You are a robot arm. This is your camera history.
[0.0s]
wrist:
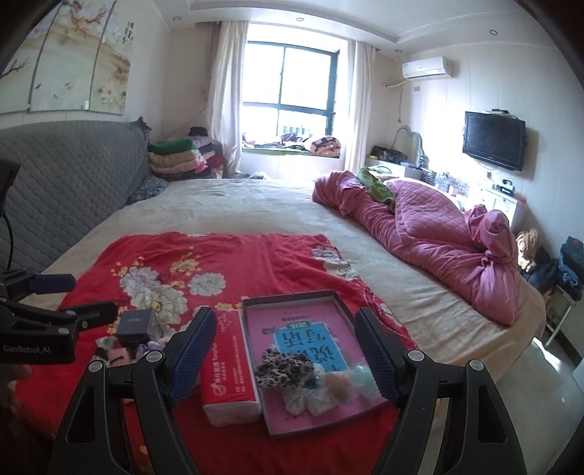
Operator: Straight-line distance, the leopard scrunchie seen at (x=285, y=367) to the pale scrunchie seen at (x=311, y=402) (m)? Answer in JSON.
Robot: {"estimate_m": 0.07}
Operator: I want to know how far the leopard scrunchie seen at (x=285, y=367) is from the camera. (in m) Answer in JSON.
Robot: {"estimate_m": 0.32}
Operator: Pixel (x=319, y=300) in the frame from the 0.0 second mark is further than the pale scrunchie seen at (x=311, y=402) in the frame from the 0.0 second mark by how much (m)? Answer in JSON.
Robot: {"estimate_m": 0.25}
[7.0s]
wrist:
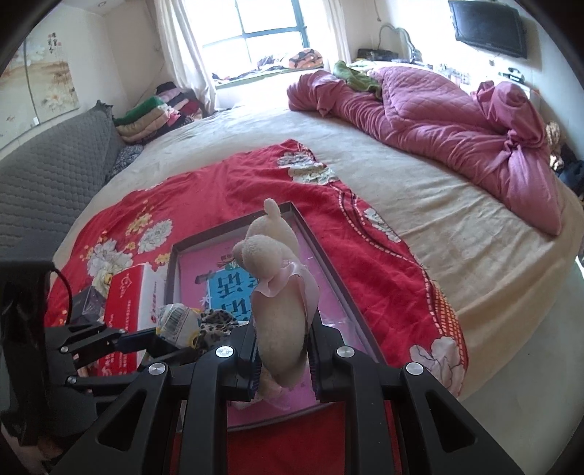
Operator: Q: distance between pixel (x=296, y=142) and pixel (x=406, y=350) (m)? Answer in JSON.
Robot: {"estimate_m": 0.61}
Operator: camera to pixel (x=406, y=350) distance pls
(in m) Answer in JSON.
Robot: {"estimate_m": 0.20}
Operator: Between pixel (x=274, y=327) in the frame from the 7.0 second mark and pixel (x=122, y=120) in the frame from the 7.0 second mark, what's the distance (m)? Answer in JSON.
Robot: {"estimate_m": 2.20}
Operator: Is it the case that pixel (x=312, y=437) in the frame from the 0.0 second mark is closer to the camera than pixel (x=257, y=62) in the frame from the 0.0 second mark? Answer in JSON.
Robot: {"estimate": true}
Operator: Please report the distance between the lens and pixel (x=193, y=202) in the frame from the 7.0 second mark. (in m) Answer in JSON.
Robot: {"estimate_m": 0.52}
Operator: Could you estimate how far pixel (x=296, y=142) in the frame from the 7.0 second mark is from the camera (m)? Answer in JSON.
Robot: {"estimate_m": 0.62}
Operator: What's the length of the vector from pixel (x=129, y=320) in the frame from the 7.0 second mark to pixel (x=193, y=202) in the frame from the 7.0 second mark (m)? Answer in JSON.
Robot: {"estimate_m": 0.38}
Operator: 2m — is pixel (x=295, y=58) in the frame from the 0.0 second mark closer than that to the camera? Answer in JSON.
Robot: {"estimate": false}
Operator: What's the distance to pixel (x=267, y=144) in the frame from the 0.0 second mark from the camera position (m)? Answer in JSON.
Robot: {"estimate_m": 3.05}
